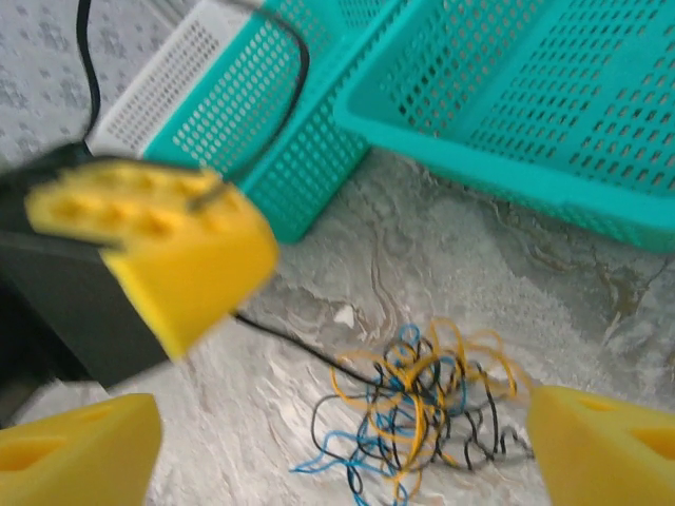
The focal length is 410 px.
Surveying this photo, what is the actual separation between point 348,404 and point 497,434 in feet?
0.360

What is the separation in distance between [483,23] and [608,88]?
4.56 inches

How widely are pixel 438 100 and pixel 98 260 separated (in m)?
0.323

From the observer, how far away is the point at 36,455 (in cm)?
7.2

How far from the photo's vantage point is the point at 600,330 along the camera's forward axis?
24.1 cm

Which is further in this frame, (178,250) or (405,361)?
(405,361)

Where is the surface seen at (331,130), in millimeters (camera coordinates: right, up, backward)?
(-7, 112, -374)

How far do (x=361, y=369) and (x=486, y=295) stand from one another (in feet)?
0.359

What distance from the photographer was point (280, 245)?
44.4 cm

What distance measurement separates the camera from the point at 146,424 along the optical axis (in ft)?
0.290

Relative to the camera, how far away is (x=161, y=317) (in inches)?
3.98

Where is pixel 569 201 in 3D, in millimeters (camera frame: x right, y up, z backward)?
(102, 23, -181)

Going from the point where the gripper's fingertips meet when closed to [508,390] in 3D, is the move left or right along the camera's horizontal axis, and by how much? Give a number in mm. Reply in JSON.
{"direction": "right", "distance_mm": 104}

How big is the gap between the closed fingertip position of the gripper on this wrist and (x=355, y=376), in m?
0.233

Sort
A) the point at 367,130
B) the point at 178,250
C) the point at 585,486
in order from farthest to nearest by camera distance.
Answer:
the point at 367,130 → the point at 178,250 → the point at 585,486

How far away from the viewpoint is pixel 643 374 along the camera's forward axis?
220 millimetres

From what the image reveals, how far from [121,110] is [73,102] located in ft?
0.237

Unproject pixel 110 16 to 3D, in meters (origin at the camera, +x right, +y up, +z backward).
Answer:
(-0.392, 0.407, -0.699)

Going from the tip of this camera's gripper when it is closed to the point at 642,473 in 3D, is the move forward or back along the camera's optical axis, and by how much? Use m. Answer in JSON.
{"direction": "back", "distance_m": 0.033}

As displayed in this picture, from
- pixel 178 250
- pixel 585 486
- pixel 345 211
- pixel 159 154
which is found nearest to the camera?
pixel 585 486

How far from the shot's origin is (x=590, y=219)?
9.35 inches

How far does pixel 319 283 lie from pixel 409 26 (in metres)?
0.228

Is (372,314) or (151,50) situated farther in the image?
(151,50)

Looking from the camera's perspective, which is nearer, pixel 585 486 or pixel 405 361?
pixel 585 486

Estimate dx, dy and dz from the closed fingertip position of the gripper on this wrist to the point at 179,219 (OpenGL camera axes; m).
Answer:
(-0.043, 0.044, -0.015)

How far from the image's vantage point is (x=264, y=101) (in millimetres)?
554

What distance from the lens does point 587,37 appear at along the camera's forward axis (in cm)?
34.0
